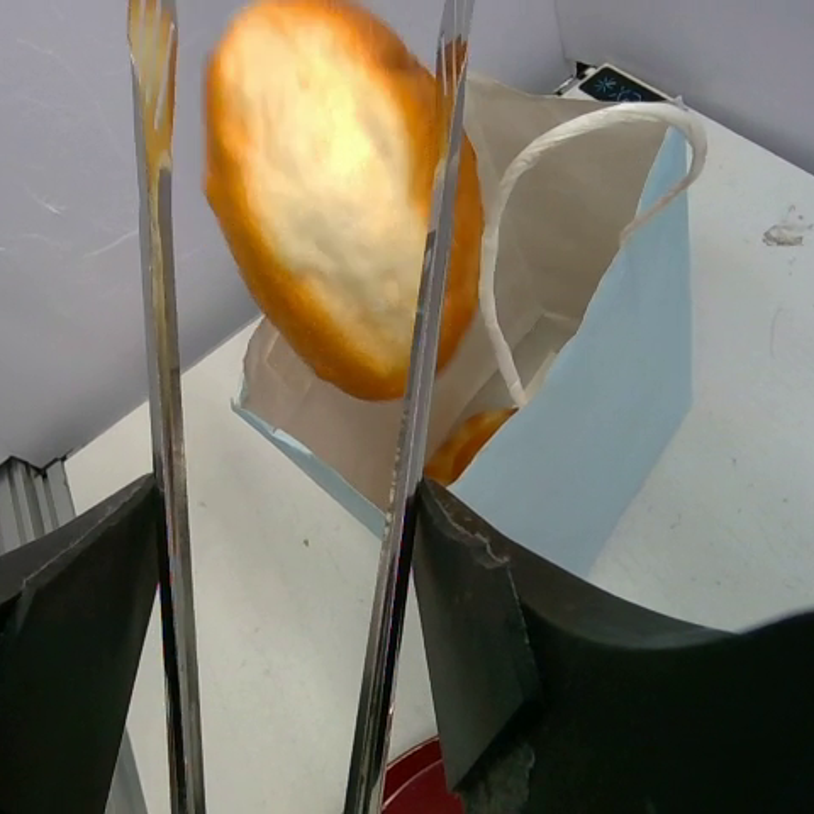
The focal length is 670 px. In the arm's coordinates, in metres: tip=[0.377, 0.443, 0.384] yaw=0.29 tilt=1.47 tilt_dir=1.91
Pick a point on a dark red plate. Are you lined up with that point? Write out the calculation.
Dark red plate: pixel (414, 789)
Spot straight below the gripper: (536, 718)
Gap right in the image ~ -0.083 m
Gap up in the image ~ -0.039 m
Image right, in the arm's axes = (cos(yaw), sin(yaw)) = (cos(0.29), sin(0.29)) = (0.958, 0.286)
Image up, in the arm's axes = (-sin(yaw), cos(yaw)) = (-0.286, 0.958)
Move = gap right * image right + gap up * image up = -0.083 * (0.958, 0.286) + (-0.039) * (-0.286, 0.958) = (-0.068, -0.061) m
New position = tip + move = (0.377, 0.443) + (-0.068, -0.061) = (0.309, 0.382) m
Distance to move = sqrt((-0.068)**2 + (-0.061)**2) = 0.091 m
Lined up (within 0.02 m)? 0.091 >= 0.02, so no
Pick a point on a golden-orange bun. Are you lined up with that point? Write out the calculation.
Golden-orange bun: pixel (306, 204)
Spot straight below the gripper: (536, 718)
Gap right in the image ~ 0.000 m
Gap up in the image ~ 0.102 m
Image right, in the arm's axes = (cos(yaw), sin(yaw)) = (cos(0.29), sin(0.29)) = (0.958, 0.286)
Image up, in the arm's axes = (-sin(yaw), cos(yaw)) = (-0.286, 0.958)
Move = gap right * image right + gap up * image up = 0.000 * (0.958, 0.286) + 0.102 * (-0.286, 0.958) = (-0.029, 0.098) m
New position = tip + move = (0.377, 0.443) + (-0.029, 0.098) = (0.348, 0.541) m
Distance to move = sqrt((-0.029)**2 + 0.098**2) = 0.102 m
Lined up (within 0.02 m)? 0.102 >= 0.02, so no
